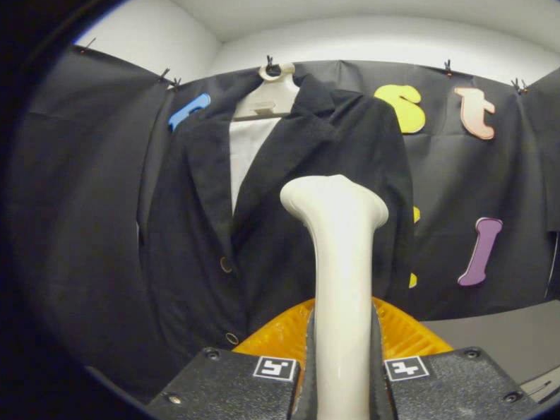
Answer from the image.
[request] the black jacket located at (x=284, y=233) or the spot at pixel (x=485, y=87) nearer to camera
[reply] The black jacket located at (x=284, y=233).
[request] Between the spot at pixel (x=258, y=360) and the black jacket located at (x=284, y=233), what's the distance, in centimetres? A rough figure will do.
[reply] 22 cm.
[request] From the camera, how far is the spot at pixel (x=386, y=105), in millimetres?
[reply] 309 mm.
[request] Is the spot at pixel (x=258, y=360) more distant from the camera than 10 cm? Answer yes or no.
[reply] No.
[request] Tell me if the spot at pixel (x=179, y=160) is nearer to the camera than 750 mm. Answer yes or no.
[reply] Yes.
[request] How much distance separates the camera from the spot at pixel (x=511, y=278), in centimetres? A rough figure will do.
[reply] 51 cm.
